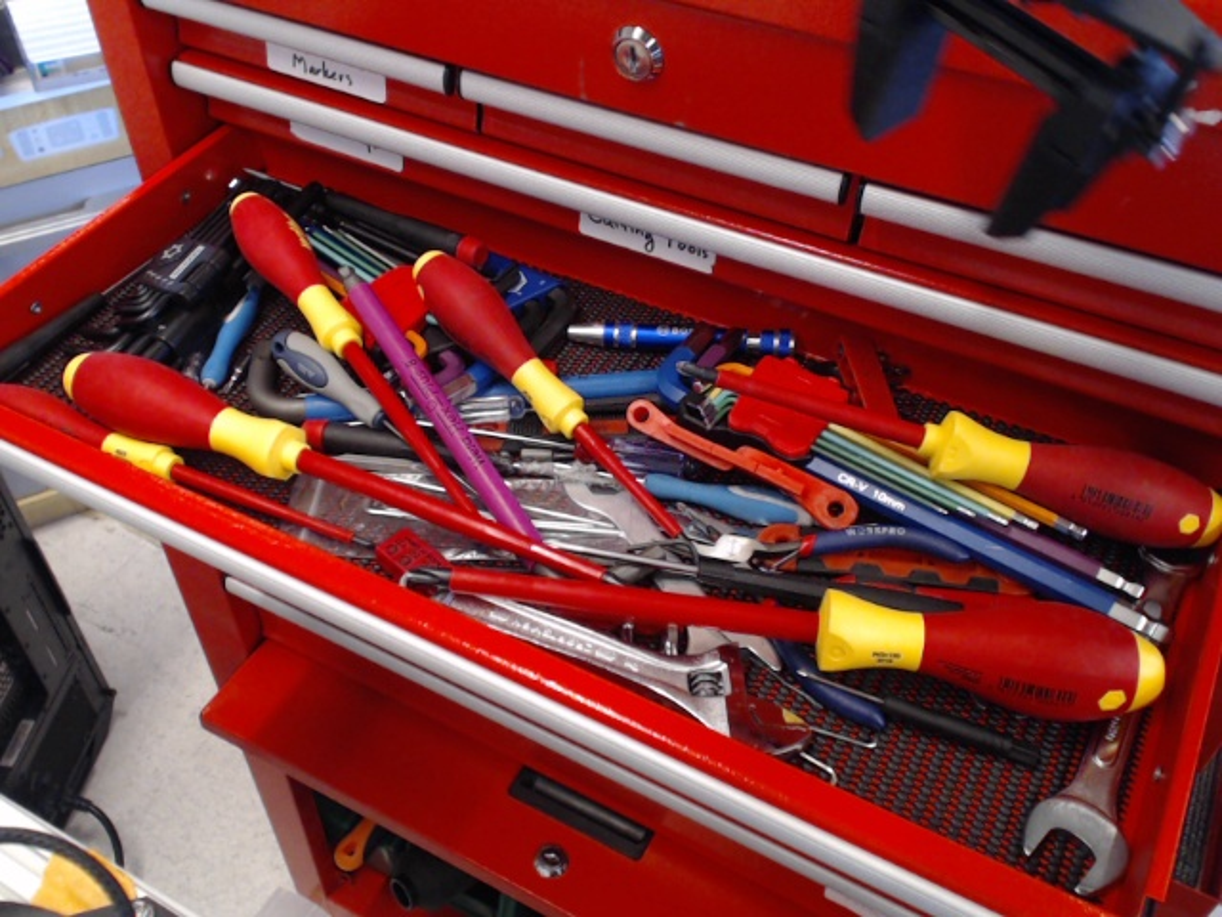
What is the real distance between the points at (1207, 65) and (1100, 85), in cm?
2.3
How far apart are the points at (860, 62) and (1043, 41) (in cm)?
5.0
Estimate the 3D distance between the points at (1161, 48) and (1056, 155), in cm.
3.3
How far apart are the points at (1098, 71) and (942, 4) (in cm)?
4.4
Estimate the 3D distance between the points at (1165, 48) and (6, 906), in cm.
32.2
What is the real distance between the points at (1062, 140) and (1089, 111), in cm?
1.0
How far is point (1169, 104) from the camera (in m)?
0.268
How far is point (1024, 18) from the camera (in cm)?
29.3
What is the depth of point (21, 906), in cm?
26.0
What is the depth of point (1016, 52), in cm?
29.0
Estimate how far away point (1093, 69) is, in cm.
28.1
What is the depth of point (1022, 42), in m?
0.287
